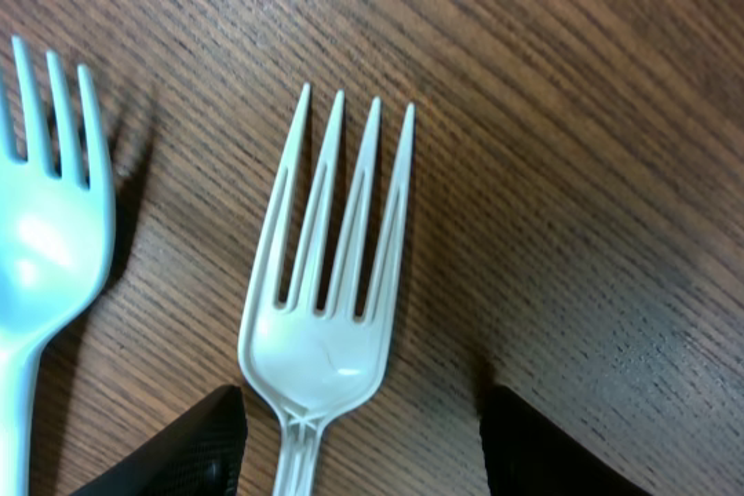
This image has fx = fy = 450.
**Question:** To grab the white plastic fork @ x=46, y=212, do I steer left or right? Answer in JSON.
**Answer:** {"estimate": "left"}

